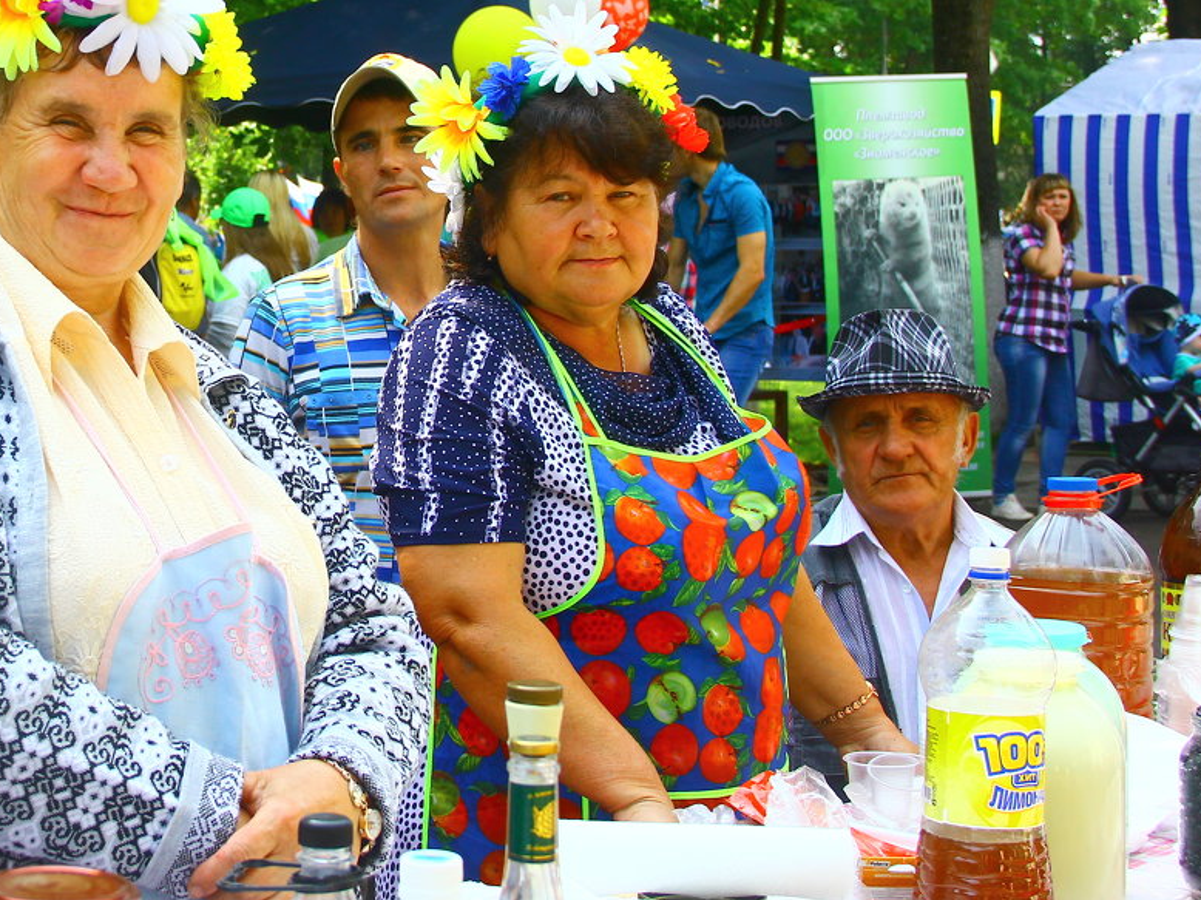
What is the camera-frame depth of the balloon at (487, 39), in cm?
291.2
